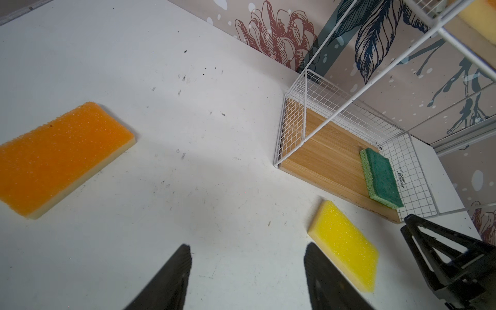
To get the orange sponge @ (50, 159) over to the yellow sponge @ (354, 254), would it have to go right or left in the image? right
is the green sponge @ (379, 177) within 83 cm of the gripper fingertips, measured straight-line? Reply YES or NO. YES
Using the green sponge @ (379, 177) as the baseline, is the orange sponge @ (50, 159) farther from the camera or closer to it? closer
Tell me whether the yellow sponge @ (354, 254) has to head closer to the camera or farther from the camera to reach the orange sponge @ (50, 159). closer
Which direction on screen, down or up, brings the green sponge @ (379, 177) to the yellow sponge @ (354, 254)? down
